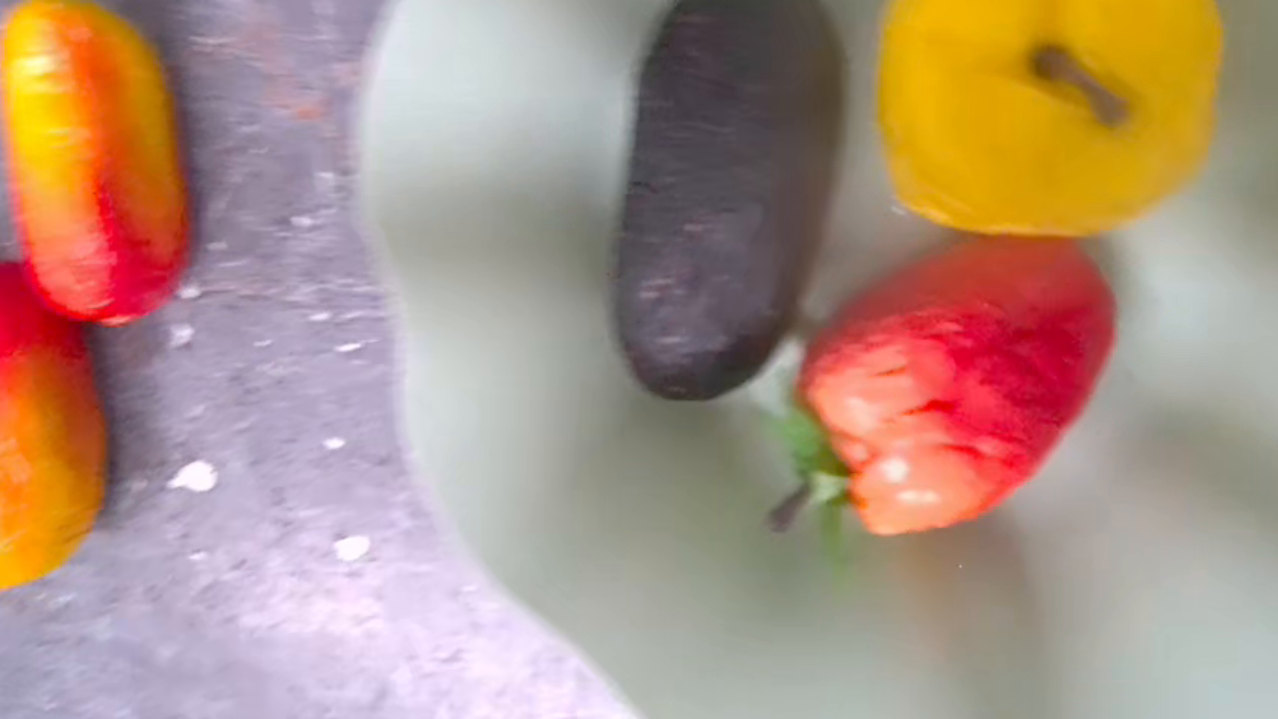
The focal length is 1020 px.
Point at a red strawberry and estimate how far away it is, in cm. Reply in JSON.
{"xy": [952, 370], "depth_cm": 20.9}
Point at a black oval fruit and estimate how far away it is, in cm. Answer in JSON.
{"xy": [740, 85], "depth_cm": 21.6}
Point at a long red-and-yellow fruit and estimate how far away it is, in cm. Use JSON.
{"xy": [84, 93], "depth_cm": 26.1}
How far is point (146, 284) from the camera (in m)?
0.274
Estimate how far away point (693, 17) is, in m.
0.221
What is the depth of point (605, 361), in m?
0.239
